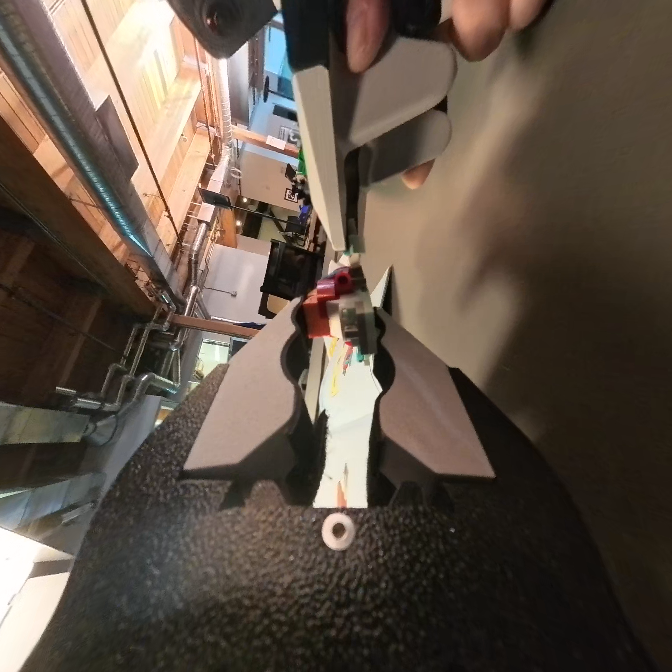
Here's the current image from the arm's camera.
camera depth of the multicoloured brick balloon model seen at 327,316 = 0.122 metres.
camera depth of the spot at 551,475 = 0.063 metres.
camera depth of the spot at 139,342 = 4.771 metres.
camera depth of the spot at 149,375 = 4.448 metres.
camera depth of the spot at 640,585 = 0.062 metres.
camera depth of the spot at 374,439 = 0.077 metres.
